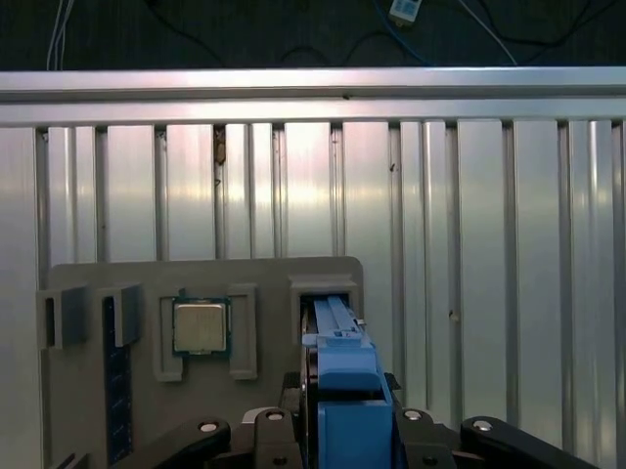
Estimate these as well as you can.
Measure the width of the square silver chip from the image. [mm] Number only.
32
